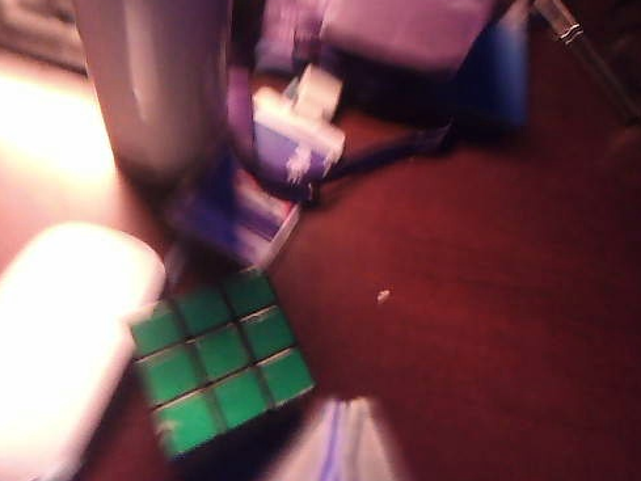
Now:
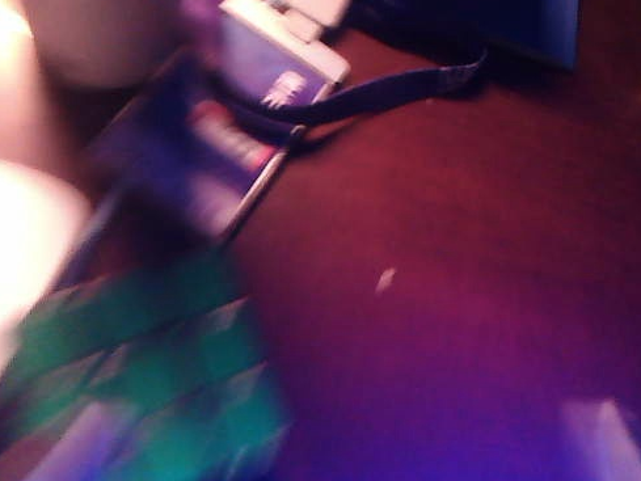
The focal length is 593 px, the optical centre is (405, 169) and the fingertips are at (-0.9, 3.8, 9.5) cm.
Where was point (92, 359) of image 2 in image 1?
[177, 347]
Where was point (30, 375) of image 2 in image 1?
[135, 356]
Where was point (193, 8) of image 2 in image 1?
[231, 105]
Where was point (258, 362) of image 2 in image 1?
[295, 345]
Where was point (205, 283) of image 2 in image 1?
[252, 293]
